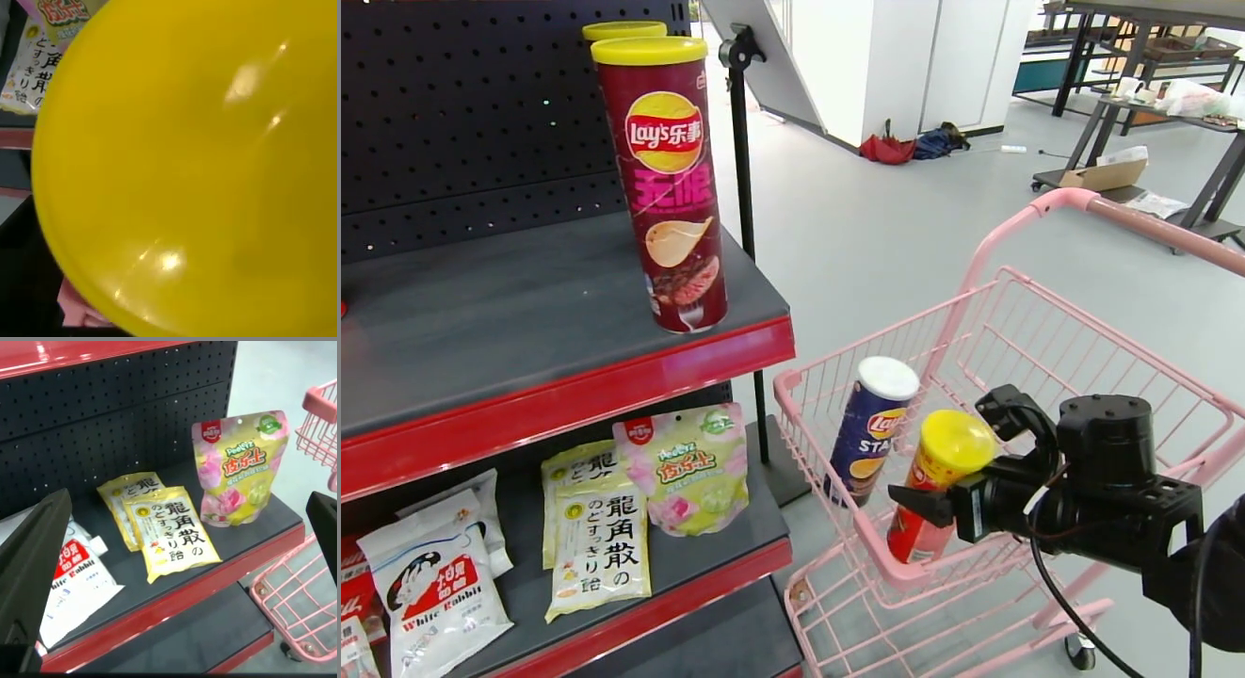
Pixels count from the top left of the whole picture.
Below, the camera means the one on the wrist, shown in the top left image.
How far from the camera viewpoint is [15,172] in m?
1.055

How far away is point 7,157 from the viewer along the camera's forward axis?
1081 mm

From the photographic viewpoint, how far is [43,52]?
0.500m

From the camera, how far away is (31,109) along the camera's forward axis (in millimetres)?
491

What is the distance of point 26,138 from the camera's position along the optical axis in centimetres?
52.9

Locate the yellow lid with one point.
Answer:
(253, 159)
